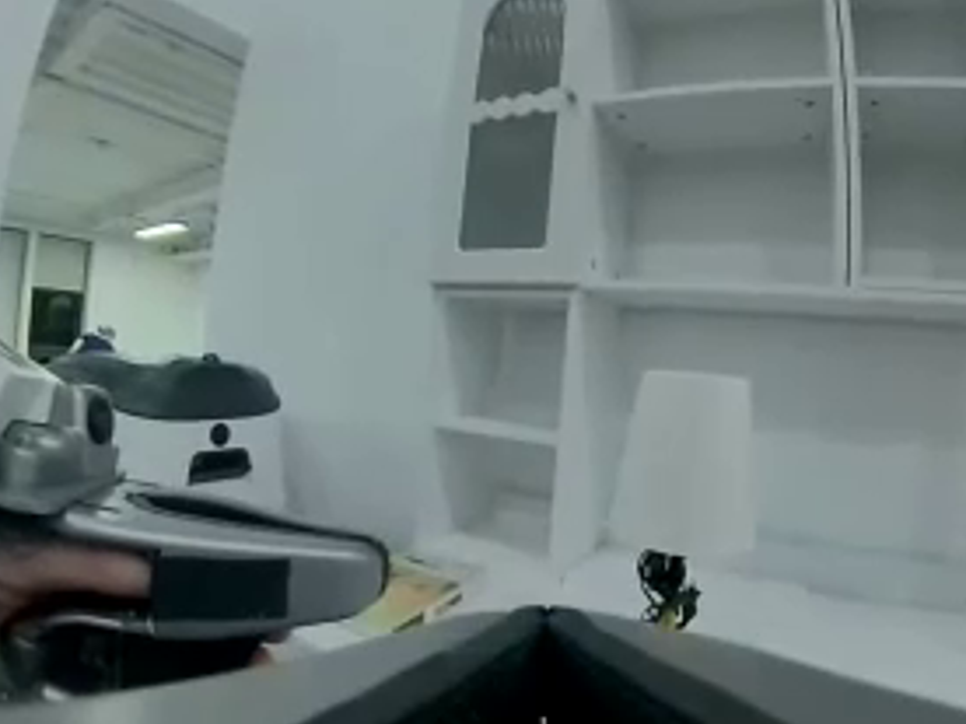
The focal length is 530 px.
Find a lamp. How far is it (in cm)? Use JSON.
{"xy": [673, 491], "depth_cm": 50.2}
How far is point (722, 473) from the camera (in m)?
0.491
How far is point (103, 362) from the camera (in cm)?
105.6
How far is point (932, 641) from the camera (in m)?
0.647
